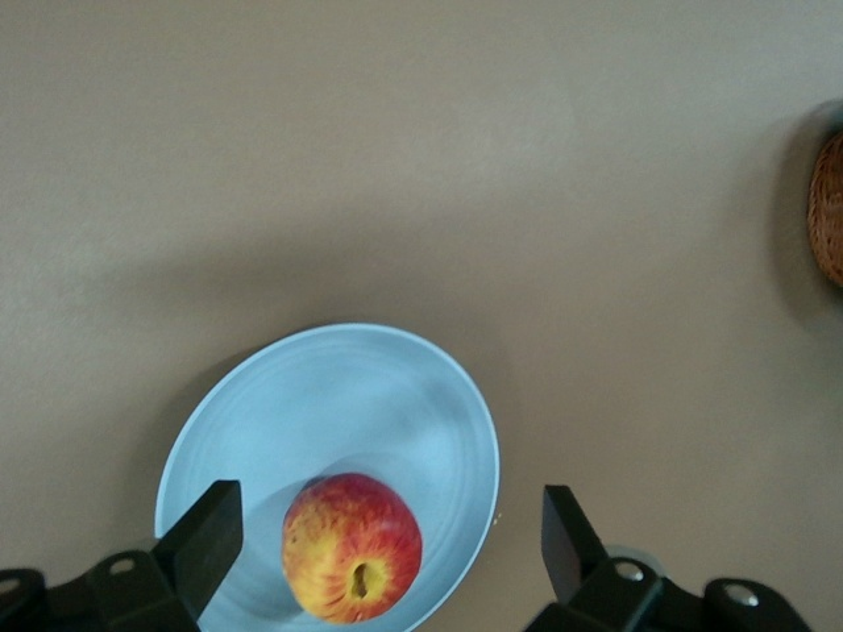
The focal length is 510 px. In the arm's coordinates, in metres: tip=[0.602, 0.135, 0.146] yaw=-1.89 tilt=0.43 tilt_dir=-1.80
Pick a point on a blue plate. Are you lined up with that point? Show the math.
Blue plate: at (370, 400)
Going straight down, the gripper lands at: (305, 419)
Offset right in the image ≈ 0.040 m
Offset up in the image ≈ 0.007 m
Image right, in the arm's axes = (cos(yaw), sin(yaw)) = (cos(-1.89), sin(-1.89)) = (-0.314, -0.949)
Image up, in the arm's axes = (-sin(yaw), cos(yaw)) = (0.949, -0.314)
Move = offset right * image right + offset up * image up = 0.040 * (-0.314, -0.949) + 0.007 * (0.949, -0.314) = (-0.006, -0.040) m
Target = tip + move = (0.602, 0.135) + (-0.006, -0.040) = (0.596, 0.095) m
Distance to move = sqrt((-0.006)^2 + (-0.040)^2) = 0.040 m
Lined up (within 0.02 m)? 0.040 >= 0.02, so no
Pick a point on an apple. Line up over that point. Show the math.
Apple: at (349, 536)
Going straight down, the gripper lands at: (305, 419)
Offset right in the image ≈ 0.008 m
Offset up in the image ≈ -0.048 m
Image right, in the arm's axes = (cos(yaw), sin(yaw)) = (cos(-1.89), sin(-1.89)) = (-0.314, -0.949)
Image up, in the arm's axes = (-sin(yaw), cos(yaw)) = (0.949, -0.314)
Move = offset right * image right + offset up * image up = 0.008 * (-0.314, -0.949) + (-0.048) * (0.949, -0.314) = (-0.048, 0.007) m
Target = tip + move = (0.602, 0.135) + (-0.048, 0.007) = (0.554, 0.142) m
Distance to move = sqrt((-0.048)^2 + 0.007^2) = 0.049 m
Lined up already (within 0.02 m)? 0.049 >= 0.02, so no
